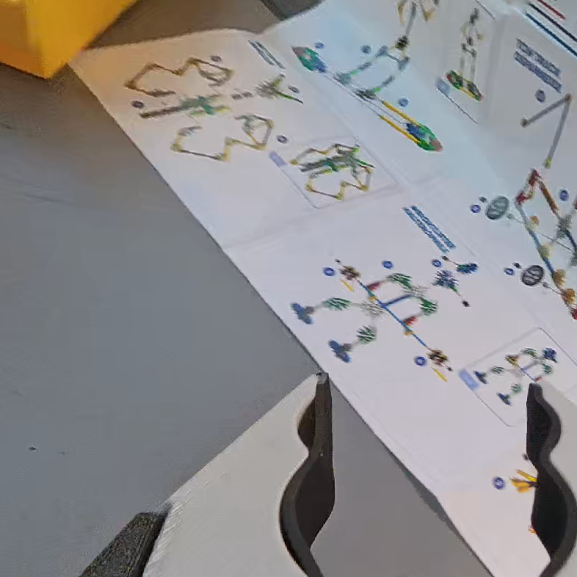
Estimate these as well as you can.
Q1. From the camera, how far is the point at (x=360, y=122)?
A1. 47 centimetres

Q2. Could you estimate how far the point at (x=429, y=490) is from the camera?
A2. 27 centimetres

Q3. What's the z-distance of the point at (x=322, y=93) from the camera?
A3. 49 centimetres

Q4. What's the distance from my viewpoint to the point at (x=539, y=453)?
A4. 12 centimetres

